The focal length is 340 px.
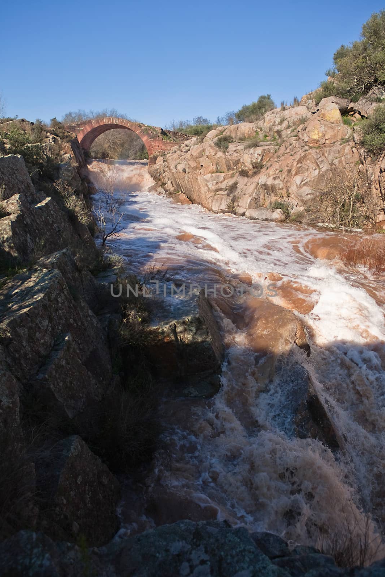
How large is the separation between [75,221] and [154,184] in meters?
18.8

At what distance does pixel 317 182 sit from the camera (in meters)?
15.4

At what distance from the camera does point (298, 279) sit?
8.38m

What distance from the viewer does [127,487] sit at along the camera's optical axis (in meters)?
3.36

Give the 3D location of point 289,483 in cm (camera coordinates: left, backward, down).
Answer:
(-108, -374, 217)

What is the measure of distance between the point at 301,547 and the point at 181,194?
68.6ft

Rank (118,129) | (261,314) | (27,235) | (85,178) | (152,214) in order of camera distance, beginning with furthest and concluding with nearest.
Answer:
(118,129) → (85,178) → (152,214) → (261,314) → (27,235)

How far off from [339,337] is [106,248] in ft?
19.6

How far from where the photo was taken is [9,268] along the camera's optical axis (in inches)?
173

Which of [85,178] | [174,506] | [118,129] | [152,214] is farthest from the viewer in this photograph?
[118,129]

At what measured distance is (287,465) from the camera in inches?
151

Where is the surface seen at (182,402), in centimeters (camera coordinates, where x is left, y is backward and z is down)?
(14, -478, 162)

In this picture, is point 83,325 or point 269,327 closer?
point 83,325

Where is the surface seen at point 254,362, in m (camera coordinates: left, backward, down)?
(-1.01, -5.50, 1.20)

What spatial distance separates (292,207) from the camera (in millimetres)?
15620

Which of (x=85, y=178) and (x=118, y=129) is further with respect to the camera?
(x=118, y=129)

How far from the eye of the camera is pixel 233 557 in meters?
1.78

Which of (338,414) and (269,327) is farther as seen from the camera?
(269,327)

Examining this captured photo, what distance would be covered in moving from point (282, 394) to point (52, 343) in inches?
126

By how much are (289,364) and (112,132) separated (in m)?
34.0

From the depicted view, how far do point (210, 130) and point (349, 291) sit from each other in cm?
2431

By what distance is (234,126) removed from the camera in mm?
21397

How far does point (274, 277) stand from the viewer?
8.56 metres
